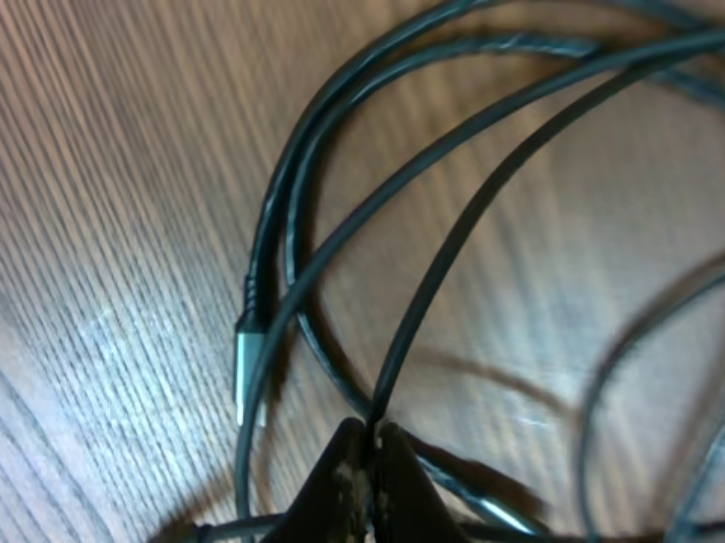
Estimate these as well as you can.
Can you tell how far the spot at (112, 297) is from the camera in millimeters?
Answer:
It's 144 millimetres away.
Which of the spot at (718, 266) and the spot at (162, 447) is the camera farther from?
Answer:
The spot at (162, 447) is farther.
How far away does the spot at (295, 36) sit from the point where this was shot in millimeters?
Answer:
Estimated at 128 millimetres.
